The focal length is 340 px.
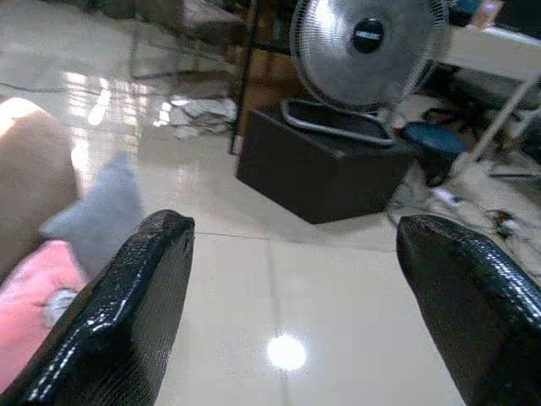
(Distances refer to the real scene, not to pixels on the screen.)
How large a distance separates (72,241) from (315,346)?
2.041ft

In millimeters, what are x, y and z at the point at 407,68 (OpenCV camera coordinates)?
(406, -391, 1014)

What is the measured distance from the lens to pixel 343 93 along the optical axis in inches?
41.85

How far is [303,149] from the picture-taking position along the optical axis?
108.7 cm

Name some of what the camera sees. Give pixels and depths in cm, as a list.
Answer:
- pink pillow (24,297): 47.6 cm

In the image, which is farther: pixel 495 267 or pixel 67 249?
pixel 67 249

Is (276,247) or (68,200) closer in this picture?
(68,200)

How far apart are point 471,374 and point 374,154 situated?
3.559ft

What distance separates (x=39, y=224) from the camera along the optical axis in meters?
0.592

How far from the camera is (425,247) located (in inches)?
3.37

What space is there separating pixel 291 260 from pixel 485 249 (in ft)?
3.301

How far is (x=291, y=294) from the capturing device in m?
0.973

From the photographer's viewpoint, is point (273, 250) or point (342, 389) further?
point (273, 250)

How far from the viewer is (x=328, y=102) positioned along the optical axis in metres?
1.096

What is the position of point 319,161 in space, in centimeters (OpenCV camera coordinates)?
(15.5, -12.0, 107.3)

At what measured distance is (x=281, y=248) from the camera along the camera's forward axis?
1093mm

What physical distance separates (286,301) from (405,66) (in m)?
0.763

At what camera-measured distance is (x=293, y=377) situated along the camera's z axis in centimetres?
81.5
